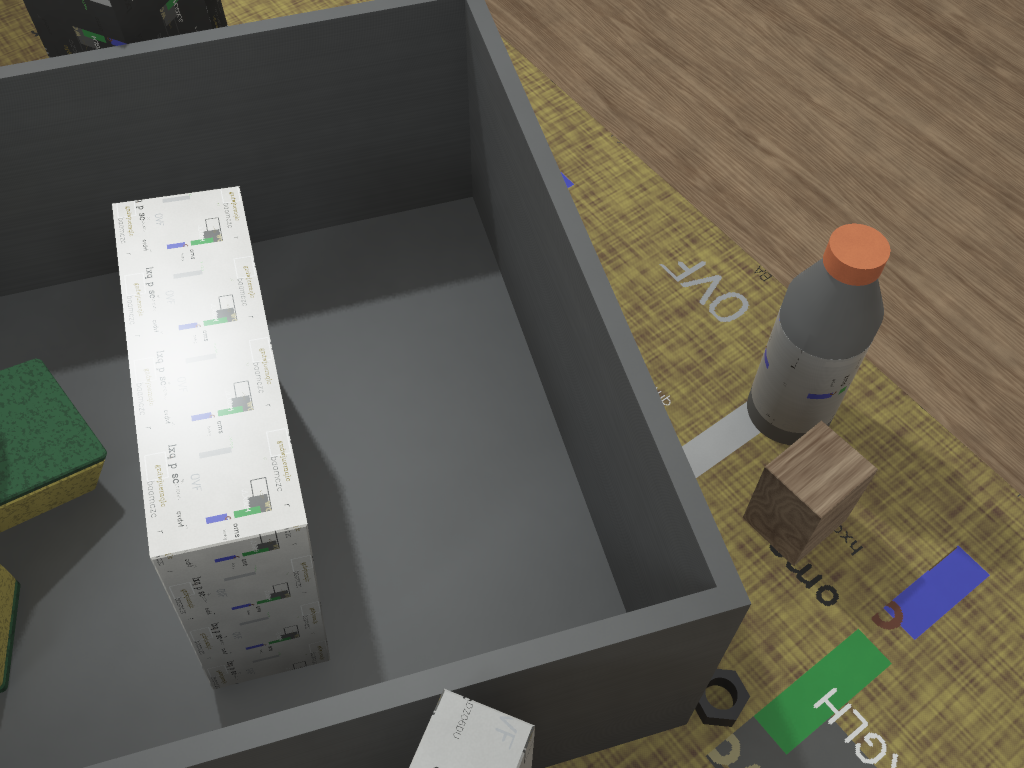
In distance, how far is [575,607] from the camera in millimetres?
566

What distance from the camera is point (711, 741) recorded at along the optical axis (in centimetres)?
53.0

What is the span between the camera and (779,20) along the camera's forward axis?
2.136 metres

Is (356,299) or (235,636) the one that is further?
(356,299)

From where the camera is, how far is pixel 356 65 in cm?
61.5

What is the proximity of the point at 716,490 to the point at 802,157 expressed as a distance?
145.6cm

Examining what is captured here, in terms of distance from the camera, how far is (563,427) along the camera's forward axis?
613 mm

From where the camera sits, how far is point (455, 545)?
58.6 centimetres

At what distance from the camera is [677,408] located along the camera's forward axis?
64.1cm

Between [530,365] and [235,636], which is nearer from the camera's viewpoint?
[235,636]

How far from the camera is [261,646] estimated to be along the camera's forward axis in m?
0.507

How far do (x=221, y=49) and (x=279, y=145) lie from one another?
80 millimetres

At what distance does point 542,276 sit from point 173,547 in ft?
0.838

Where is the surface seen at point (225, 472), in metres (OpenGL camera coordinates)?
(-0.120, -0.037, -0.429)

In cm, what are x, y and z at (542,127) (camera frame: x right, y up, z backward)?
(2.3, 19.5, -78.0)

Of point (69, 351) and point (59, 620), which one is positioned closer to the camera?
point (59, 620)

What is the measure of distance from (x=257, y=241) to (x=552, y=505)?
285mm
